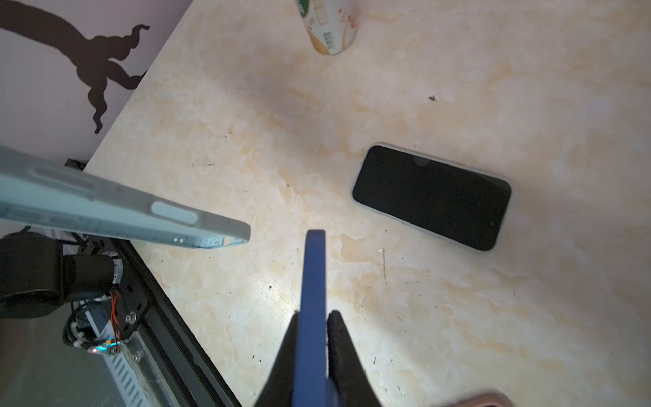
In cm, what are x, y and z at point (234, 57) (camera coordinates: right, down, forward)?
(-14.8, -23.0, 40.6)

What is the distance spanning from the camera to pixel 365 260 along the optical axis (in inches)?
10.20

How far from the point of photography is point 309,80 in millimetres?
341

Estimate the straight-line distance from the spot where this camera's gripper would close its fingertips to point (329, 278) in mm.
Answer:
178

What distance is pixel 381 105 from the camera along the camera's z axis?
29.4 cm

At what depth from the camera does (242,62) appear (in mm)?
396

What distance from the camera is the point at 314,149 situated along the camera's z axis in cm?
31.3

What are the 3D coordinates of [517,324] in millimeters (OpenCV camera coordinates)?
(180, 107, 205)

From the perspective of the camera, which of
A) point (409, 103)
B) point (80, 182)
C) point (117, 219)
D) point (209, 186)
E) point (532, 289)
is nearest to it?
point (80, 182)

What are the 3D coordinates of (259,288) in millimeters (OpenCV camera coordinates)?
(-75, 111, 294)

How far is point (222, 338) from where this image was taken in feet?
0.97

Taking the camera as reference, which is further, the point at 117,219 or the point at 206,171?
the point at 206,171

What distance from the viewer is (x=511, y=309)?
0.21m

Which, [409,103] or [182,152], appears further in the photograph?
[182,152]

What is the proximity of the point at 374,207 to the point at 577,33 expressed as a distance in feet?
0.89

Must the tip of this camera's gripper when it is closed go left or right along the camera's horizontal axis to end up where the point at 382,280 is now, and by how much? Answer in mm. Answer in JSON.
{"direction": "right", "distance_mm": 71}

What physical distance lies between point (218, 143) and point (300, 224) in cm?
19.6

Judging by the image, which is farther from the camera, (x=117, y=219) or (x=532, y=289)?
(x=532, y=289)

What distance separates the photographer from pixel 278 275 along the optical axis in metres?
0.29

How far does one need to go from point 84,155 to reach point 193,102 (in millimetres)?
354

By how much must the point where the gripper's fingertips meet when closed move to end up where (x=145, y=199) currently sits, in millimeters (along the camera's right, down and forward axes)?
(-81, -49, 12)

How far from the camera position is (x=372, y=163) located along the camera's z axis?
10.74 inches

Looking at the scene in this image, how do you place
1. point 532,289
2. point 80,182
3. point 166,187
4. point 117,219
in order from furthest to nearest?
point 166,187
point 532,289
point 117,219
point 80,182

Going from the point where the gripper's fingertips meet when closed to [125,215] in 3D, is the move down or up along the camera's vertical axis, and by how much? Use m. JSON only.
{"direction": "up", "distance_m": 0.041}

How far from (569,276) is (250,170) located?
36.4 centimetres

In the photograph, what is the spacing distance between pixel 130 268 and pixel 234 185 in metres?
0.22

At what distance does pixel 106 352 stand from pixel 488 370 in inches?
19.04
